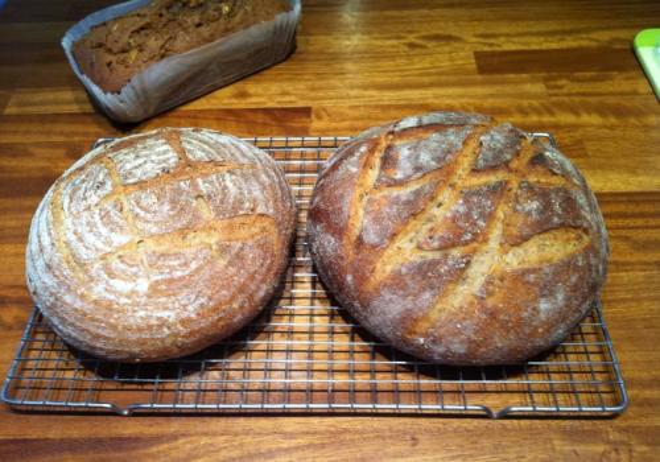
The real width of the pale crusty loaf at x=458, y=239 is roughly 0.220 m.
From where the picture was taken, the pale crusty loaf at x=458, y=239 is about 0.484 m away.
